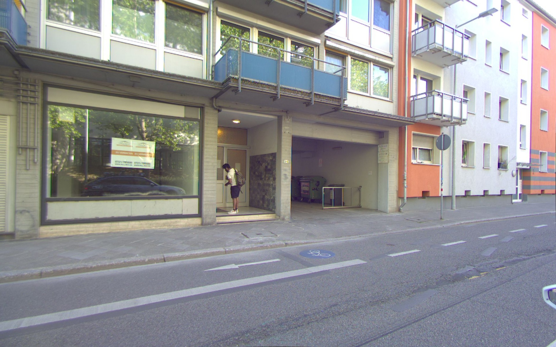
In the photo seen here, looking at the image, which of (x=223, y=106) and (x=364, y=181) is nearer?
(x=223, y=106)

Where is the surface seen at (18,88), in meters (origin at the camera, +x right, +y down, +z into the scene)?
(-5.62, -1.79, 6.13)

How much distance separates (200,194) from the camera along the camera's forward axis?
8.21 meters

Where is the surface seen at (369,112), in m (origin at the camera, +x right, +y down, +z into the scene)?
(3.18, -2.18, 10.18)

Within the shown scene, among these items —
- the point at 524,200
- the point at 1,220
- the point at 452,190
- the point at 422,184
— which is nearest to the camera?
the point at 1,220

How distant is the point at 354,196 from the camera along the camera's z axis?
1390 centimetres

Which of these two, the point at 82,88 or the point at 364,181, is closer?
the point at 82,88

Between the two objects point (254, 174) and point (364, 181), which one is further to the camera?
point (364, 181)

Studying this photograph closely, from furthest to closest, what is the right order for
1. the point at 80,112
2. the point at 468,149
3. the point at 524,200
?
the point at 524,200 → the point at 468,149 → the point at 80,112

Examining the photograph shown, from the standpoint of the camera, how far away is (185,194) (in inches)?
314

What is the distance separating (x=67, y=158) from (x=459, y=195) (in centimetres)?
1805

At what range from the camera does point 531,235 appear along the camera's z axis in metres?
7.94

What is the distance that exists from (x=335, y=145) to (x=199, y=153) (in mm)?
8688

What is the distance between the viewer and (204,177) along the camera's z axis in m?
8.16

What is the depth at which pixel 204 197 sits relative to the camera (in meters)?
8.17

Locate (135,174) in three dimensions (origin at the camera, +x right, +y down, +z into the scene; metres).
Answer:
(-10.05, -0.09, 19.81)

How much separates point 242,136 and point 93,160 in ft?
41.6

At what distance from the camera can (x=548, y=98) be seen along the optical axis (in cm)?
2044

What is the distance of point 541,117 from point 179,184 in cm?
2451

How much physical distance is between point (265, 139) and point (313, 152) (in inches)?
271

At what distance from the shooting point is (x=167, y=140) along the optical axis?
520 inches

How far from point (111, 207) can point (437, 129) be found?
1370 cm

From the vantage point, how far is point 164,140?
1366 centimetres
